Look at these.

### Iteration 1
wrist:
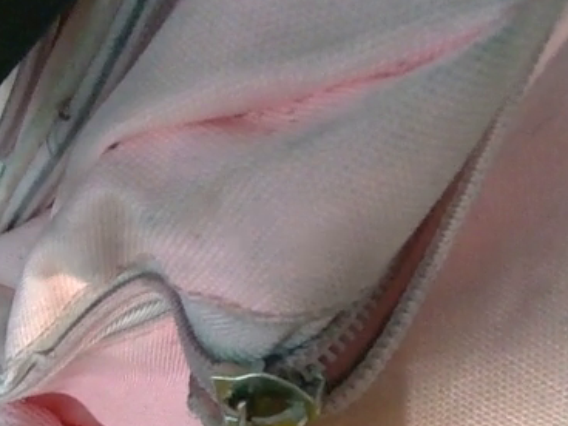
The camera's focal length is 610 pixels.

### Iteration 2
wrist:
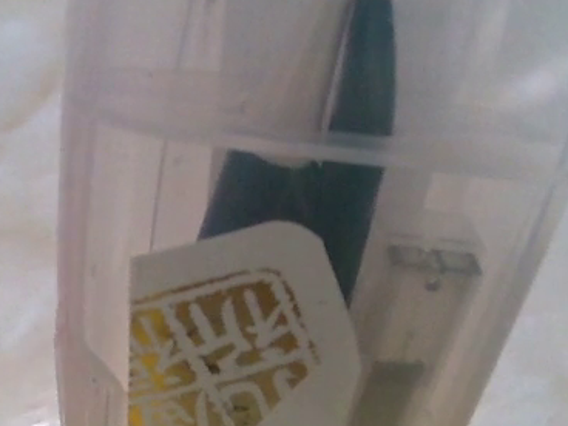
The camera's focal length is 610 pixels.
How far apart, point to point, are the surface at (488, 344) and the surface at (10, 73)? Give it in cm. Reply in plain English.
Somewhere around 14.4 cm.

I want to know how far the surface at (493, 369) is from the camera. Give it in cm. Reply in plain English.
Approximately 16.4 cm.

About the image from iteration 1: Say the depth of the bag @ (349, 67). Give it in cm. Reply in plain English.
Looks like 8.7 cm.

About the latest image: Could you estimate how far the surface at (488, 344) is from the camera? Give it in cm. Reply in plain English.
About 16.3 cm.

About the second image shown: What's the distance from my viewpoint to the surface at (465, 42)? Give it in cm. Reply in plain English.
Roughly 15.2 cm.

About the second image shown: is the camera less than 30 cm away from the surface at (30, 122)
yes

